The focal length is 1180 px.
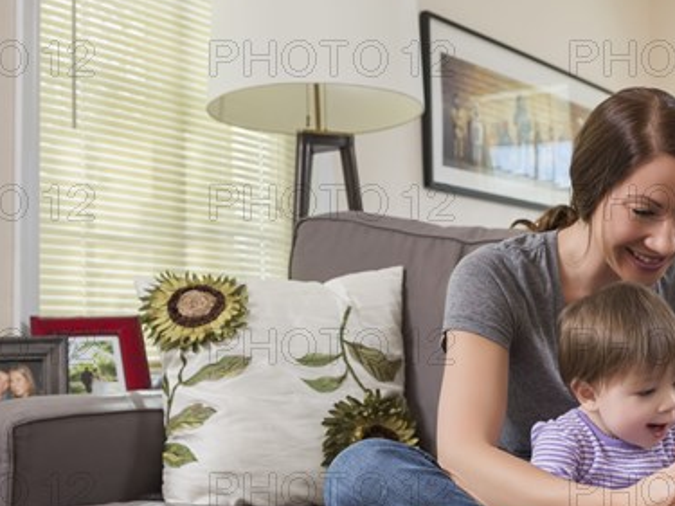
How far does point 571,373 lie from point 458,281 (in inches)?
10.2

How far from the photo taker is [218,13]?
2741 mm

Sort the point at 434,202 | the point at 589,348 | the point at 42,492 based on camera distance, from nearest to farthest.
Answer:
the point at 589,348, the point at 42,492, the point at 434,202

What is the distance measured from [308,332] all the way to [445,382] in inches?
18.7

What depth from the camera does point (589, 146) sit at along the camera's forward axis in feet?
5.34

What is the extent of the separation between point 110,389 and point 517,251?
1126 mm

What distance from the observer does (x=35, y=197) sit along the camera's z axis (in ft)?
8.71

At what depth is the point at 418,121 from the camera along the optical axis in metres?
4.00

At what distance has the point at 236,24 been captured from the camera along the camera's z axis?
268 cm

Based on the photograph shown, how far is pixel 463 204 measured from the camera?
4.20 metres

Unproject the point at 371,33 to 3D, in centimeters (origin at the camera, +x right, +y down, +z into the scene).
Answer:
(8, -49, 266)

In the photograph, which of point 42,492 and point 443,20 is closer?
point 42,492

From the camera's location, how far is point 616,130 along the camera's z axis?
1587 millimetres

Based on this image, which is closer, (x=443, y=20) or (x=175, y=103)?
(x=175, y=103)

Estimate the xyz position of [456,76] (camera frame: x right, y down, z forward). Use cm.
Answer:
(42, -62, 414)

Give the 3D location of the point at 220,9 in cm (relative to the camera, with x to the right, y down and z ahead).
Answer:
(-27, -56, 274)

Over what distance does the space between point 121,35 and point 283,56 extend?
1.97 ft

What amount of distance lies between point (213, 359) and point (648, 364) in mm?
833

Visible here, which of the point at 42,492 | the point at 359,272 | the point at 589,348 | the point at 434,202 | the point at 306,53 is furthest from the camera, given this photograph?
the point at 434,202

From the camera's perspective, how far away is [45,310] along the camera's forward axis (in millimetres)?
2711

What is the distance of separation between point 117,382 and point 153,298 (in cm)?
55

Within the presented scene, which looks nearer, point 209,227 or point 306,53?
point 306,53

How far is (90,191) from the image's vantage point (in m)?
2.86
